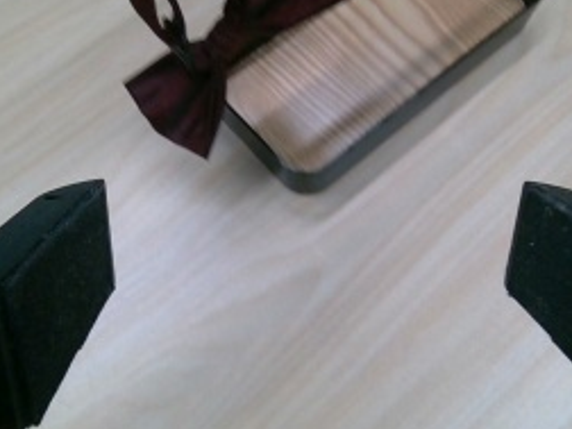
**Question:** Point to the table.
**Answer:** 387,332

